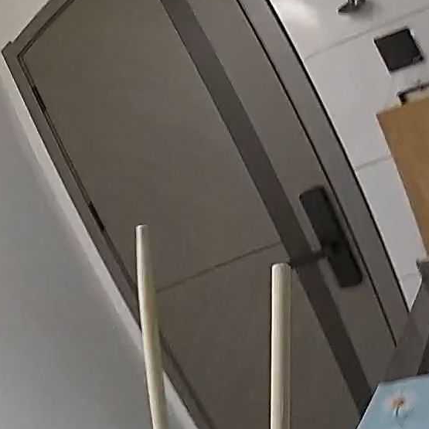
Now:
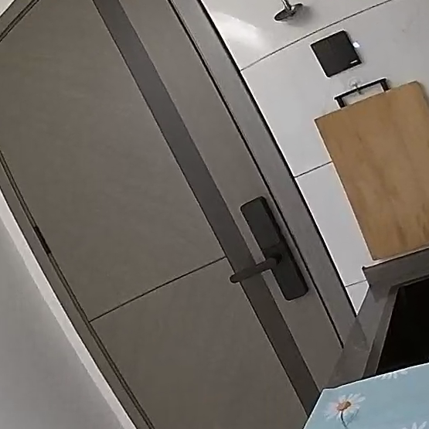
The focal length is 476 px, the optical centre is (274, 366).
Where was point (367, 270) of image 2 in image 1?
[421, 264]
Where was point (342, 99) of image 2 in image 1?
[404, 96]
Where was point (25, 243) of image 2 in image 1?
[79, 219]
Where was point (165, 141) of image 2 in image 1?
[224, 126]
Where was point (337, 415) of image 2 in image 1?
[392, 411]
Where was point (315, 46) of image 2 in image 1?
[378, 41]
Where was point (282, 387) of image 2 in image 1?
[333, 376]
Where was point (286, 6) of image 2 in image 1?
[349, 0]
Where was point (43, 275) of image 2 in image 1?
[97, 251]
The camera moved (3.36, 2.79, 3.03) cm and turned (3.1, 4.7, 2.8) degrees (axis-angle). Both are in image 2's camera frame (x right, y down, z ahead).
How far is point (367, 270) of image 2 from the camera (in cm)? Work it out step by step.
Match in image 1: (421, 264)
Lens distortion: too large to triangulate
Estimated depth: about 111.6 cm
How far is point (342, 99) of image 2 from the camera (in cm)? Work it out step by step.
Match in image 1: (404, 96)
Lens distortion: too large to triangulate
Estimated depth: about 93.3 cm
